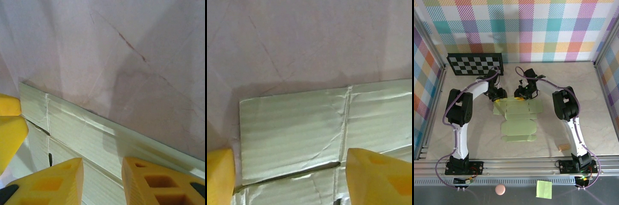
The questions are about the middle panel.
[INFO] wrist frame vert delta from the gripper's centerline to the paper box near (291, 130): 0.6 cm up
